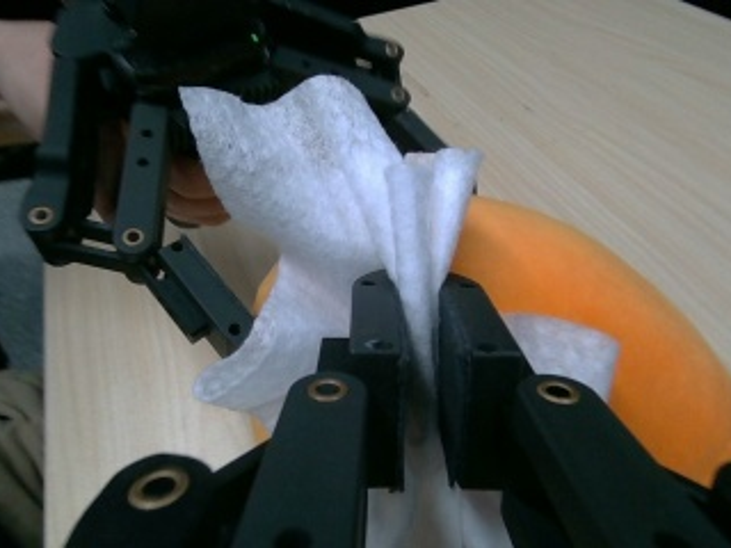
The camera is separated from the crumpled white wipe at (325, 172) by 0.118 metres.
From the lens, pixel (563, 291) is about 0.116 metres away.
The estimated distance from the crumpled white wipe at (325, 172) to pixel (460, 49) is 0.388 metres.
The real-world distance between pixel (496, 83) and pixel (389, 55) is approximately 0.245 metres.
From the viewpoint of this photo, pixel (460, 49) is 0.448 metres away.
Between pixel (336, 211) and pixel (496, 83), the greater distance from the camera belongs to pixel (496, 83).
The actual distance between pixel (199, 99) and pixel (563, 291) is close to 0.093 metres.
